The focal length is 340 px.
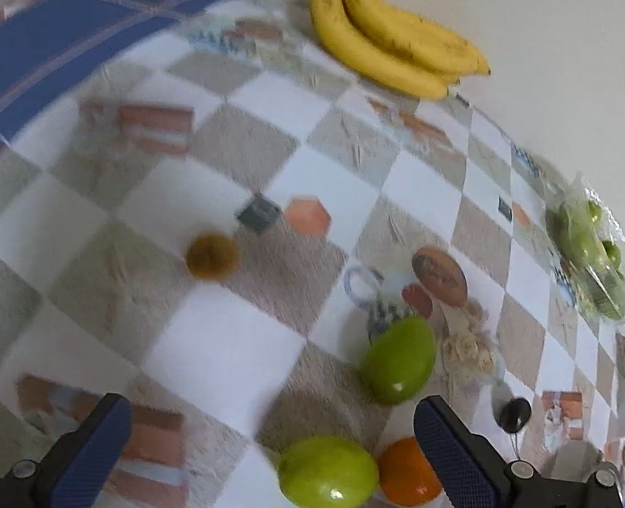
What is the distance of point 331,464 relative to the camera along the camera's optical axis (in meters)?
0.13

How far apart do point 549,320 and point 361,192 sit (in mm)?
221

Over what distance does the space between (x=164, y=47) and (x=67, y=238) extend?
0.20 m

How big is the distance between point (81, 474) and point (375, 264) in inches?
7.75

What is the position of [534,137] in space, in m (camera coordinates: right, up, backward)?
(0.309, 0.169, -0.382)

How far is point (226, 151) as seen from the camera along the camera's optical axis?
220 mm

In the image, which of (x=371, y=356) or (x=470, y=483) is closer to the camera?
(x=470, y=483)

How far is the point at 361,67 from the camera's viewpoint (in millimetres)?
310

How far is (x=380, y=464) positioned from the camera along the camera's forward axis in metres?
0.15

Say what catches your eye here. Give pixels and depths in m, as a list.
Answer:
- round green fruit (328, 473): 0.127 m

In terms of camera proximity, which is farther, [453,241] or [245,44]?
[245,44]

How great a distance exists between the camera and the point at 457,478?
7.6 cm

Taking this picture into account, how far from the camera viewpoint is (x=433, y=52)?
29.3 cm

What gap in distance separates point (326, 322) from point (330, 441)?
0.229ft

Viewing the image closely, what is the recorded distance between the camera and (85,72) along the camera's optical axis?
21.6cm

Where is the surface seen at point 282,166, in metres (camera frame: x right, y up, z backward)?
(-0.020, 0.060, -0.229)

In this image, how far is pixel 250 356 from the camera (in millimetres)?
170
